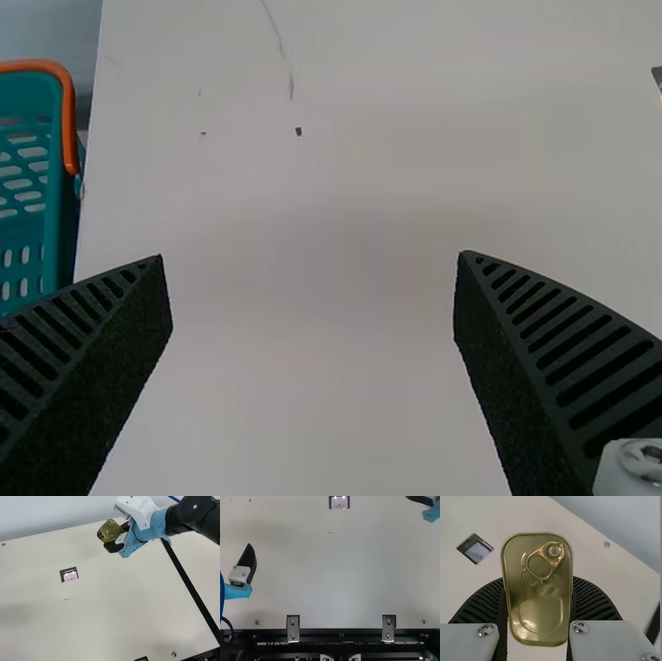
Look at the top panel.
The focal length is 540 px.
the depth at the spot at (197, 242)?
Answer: 0.297 m
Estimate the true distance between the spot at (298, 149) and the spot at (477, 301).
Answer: 0.224 m
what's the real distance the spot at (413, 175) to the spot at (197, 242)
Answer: 0.129 m
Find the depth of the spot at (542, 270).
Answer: 0.285 m
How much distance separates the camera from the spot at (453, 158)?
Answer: 0.316 m
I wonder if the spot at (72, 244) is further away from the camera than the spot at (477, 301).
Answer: Yes
